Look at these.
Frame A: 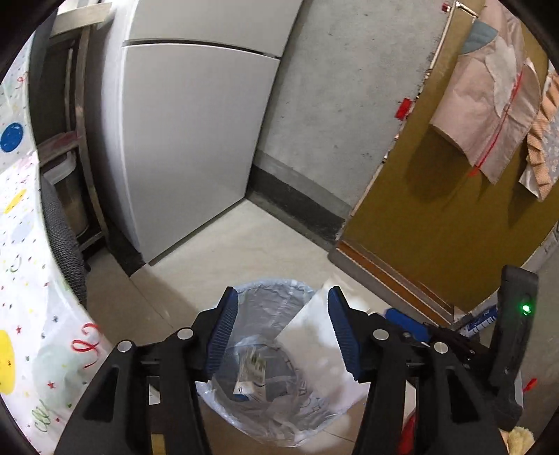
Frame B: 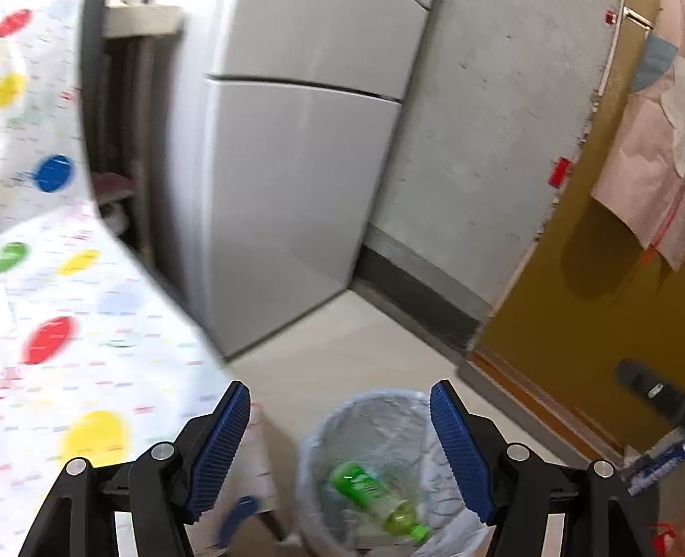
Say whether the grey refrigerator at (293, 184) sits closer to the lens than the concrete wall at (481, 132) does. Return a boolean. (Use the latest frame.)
true
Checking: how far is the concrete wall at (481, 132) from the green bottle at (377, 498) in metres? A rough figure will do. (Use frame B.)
It comes to 0.83 m.
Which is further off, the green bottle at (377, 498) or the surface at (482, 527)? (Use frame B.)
The green bottle at (377, 498) is further.
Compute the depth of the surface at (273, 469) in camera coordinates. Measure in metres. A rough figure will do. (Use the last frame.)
The surface at (273, 469) sits about 0.56 m away.
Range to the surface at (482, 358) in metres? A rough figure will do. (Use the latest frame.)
Close to 0.88 m.
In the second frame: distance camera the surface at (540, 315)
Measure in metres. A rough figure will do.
I'd say 0.71 m.
